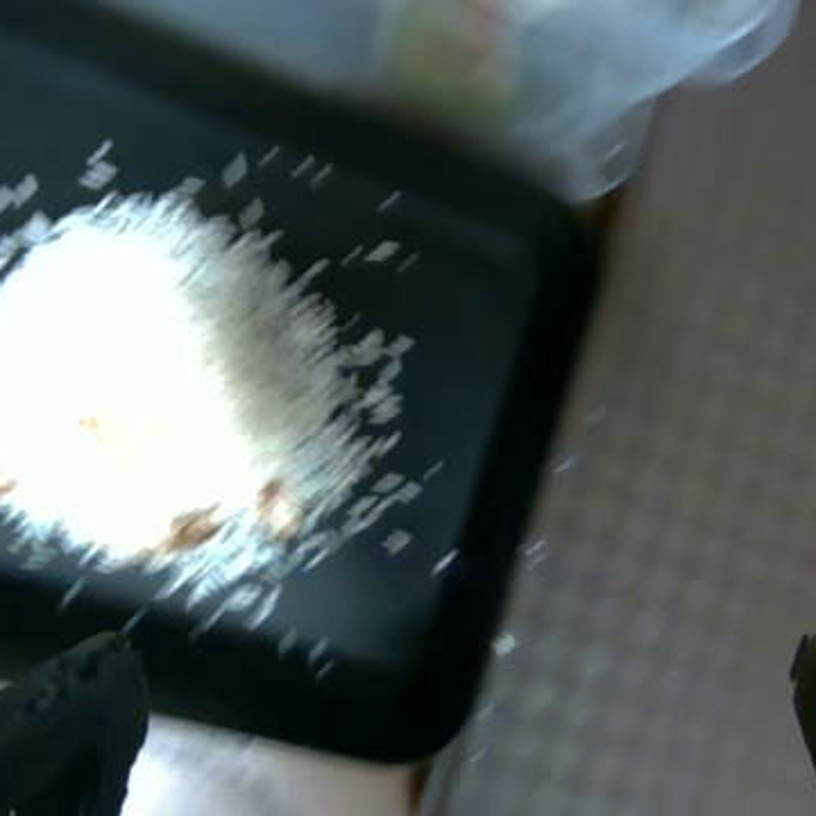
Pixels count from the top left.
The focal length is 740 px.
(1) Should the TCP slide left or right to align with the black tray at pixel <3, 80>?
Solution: Left
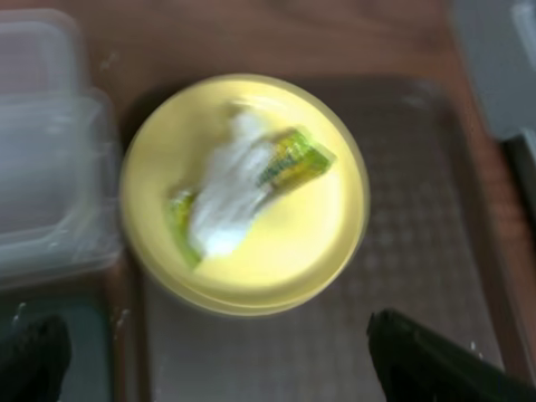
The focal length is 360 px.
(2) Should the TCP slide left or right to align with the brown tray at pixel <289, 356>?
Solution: Right
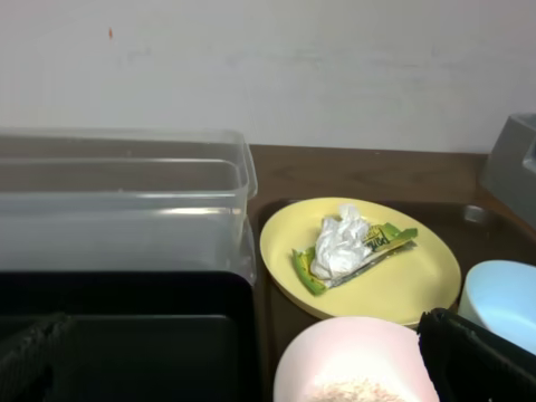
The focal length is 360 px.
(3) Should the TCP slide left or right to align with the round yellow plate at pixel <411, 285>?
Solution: Right
